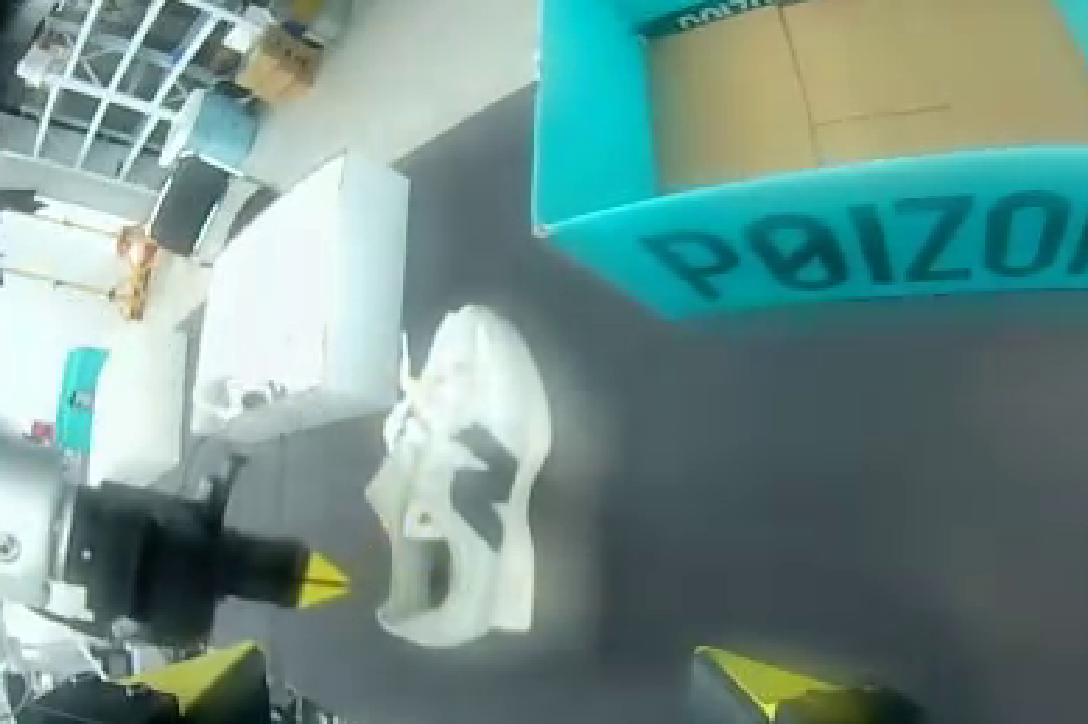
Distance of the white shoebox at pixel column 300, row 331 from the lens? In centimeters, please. That's 60.4 cm.
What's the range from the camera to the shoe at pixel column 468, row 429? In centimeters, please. The shoe at pixel column 468, row 429 sits about 46.4 cm away.
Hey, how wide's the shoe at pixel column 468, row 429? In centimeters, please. Best guess: 12.6 cm.
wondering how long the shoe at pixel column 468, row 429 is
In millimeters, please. 282 mm end to end.
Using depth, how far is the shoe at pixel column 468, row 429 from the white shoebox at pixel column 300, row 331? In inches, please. Roughly 10.0 in in a straight line.
